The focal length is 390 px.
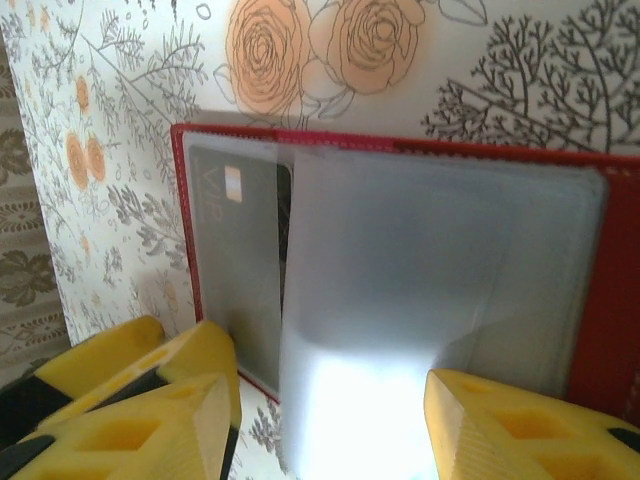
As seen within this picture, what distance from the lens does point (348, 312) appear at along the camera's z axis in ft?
0.325

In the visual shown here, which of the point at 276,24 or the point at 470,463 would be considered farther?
the point at 276,24

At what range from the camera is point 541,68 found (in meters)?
0.072

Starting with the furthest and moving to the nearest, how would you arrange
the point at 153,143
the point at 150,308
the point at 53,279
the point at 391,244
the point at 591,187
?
the point at 53,279
the point at 150,308
the point at 153,143
the point at 391,244
the point at 591,187

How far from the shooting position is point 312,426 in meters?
0.114

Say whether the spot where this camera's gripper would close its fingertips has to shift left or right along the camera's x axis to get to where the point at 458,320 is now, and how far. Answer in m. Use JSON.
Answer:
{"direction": "right", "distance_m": 0.029}

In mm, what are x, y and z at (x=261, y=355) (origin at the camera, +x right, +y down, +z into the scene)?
(-22, 42, 142)

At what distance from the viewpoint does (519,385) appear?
0.268ft

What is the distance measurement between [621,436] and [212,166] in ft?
0.431

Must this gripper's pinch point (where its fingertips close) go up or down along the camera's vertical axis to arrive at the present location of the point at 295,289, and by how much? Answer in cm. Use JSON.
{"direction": "up", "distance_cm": 2.2}

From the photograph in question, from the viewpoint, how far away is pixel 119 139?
0.212 m

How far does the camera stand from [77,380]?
20.2 cm

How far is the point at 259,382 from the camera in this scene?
0.151m

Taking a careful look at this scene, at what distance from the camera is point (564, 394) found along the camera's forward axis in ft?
0.254

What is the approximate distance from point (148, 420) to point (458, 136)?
8.4 cm

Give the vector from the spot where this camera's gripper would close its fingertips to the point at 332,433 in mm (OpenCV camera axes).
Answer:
(2, 20, 18)

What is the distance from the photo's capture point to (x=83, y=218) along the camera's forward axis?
0.291 meters

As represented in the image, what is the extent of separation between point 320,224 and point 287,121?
1.60 inches

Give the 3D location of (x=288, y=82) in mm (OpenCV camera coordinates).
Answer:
(-10, -47, 116)

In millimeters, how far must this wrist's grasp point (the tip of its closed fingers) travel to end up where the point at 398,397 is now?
19

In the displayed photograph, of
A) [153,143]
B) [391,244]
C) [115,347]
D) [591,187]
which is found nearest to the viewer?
[591,187]

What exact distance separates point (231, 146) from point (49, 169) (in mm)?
283

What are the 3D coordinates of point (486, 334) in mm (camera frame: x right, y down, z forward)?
(35, 20, 83)

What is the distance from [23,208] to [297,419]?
1.532ft

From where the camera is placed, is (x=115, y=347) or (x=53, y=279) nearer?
(x=115, y=347)

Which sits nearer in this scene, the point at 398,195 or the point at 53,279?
the point at 398,195

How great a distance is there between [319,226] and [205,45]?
89mm
